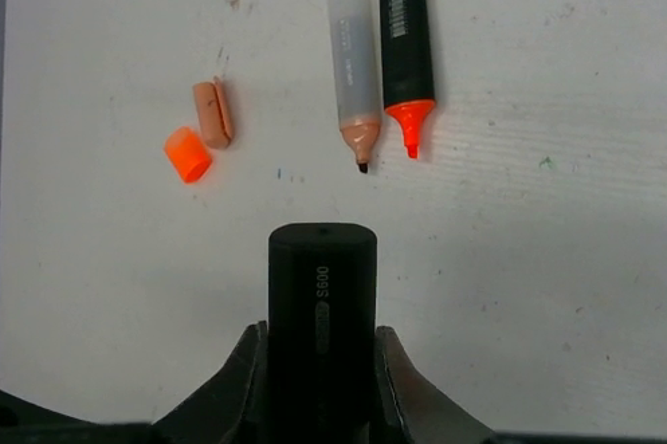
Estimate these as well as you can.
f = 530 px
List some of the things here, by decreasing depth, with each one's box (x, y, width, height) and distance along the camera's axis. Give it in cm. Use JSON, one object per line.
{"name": "orange pen cap", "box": [164, 127, 48, 57], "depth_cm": 35.6}
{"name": "tan pen cap", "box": [193, 78, 42, 71], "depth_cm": 33.4}

